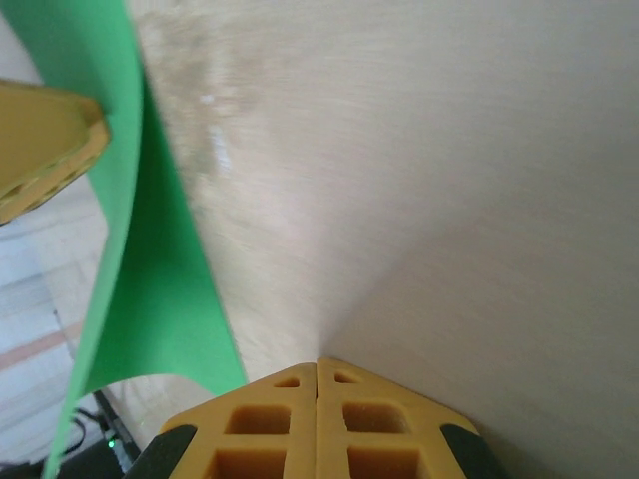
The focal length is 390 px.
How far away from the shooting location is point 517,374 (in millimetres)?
57

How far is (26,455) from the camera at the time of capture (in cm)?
68.3

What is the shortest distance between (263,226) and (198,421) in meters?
0.044

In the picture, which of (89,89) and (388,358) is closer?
(388,358)

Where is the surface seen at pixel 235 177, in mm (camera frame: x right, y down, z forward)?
(-20, -14, 94)

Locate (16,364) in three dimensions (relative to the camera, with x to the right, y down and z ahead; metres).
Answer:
(-0.488, 0.207, 0.632)

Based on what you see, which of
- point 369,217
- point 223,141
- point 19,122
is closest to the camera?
point 369,217

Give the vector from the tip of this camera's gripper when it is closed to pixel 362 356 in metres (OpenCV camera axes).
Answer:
(0.009, -0.009, -0.012)

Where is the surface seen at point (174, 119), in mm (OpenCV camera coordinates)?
(-39, -32, 107)

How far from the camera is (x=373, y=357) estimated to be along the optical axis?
0.079 meters

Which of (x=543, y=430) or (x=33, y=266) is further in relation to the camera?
(x=33, y=266)

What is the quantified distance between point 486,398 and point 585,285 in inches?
1.02

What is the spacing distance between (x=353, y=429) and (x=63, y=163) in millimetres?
137

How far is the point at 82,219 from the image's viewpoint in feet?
0.782

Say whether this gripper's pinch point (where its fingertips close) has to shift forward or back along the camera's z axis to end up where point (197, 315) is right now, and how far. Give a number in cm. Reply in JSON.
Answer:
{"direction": "forward", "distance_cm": 4.8}

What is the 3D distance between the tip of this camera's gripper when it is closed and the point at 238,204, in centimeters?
4.7

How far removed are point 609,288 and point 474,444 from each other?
30mm

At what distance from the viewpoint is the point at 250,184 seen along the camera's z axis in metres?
0.091

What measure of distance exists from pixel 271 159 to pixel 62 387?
80.7 cm

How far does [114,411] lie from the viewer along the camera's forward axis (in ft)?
1.546

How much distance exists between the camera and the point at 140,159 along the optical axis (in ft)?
0.431

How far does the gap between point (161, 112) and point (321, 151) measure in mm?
65

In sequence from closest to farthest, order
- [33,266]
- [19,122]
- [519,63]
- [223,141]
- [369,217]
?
[519,63]
[369,217]
[223,141]
[19,122]
[33,266]

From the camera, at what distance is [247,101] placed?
81mm

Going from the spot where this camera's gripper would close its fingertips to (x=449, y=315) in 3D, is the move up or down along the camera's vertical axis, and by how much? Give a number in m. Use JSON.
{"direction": "up", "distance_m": 0.021}

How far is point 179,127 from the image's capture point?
0.107 m
